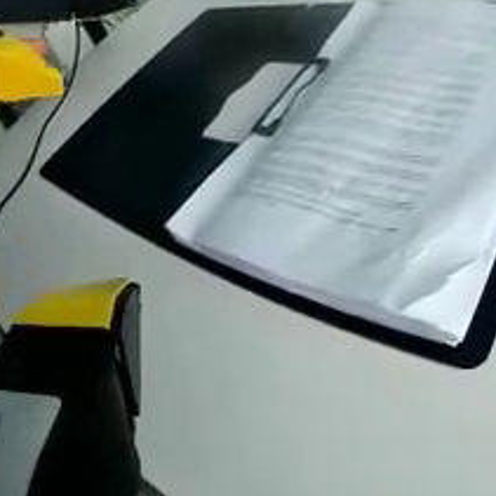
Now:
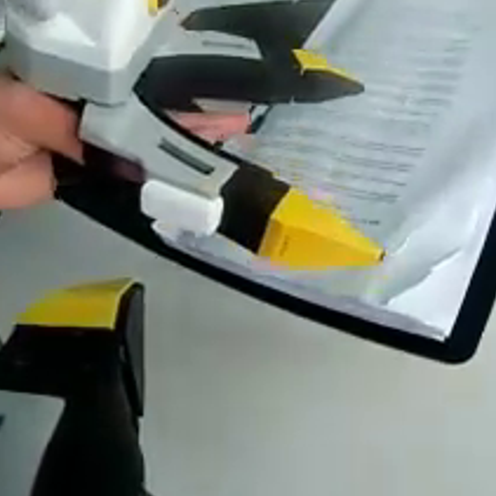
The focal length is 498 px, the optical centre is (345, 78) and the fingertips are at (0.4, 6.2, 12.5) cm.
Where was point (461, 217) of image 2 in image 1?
[477, 226]
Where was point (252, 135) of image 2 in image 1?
[267, 138]
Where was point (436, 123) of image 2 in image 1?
[453, 134]
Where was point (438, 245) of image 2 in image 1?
[455, 254]
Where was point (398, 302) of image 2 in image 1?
[415, 308]
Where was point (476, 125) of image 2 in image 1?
[492, 137]
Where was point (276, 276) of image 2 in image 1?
[289, 278]
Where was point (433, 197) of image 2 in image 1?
[450, 206]
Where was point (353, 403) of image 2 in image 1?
[361, 403]
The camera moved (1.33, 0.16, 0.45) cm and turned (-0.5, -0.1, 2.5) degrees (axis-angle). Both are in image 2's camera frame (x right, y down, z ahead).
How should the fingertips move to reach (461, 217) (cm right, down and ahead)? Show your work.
Match in image 1: (477, 226)
Lens distortion: too large to triangulate
Estimated depth ≈ 24.4 cm
Right of the camera ≈ 6.0 cm
Down from the camera ≈ 7.1 cm
Offset = (right, down, depth) - fingertips = (6.0, 7.1, 24.4) - (0.4, 6.2, 12.5) = (5.6, 0.9, 11.9) cm
Between the fingers? no
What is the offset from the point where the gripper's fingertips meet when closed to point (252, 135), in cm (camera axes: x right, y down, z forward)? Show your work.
Match in image 1: (267, 138)
Lens distortion: small
Corrected for the turn = (267, 138) rotated by (0.5, 0.1, -2.5) degrees = (271, 137)
Parallax in x = 271 - 252 = 19 px
Pixels from centre = 271 - 345 = -74 px
Depth = (focal length * move right - pixels from centre * move ahead) / parallax = (498 * 1.33 - (-74) * 0.45) / 19 = (662.34 - (-33.3)) / 19 = 695.64 / 19 = 36.6 cm
Right of the camera = (x - centre x) * depth / focal length = (252 - 345) * 36.6 / 498 = -6.8 cm
Down from the camera = (y - centre y) * depth / focal length = (135 - 78) * 36.6 / 498 = 4.2 cm
Offset = (right, down, depth) - fingertips = (-6.8, 4.2, 36.6) - (0.4, 6.2, 12.5) = (-7.2, -2.0, 24.1) cm
Between the fingers? no
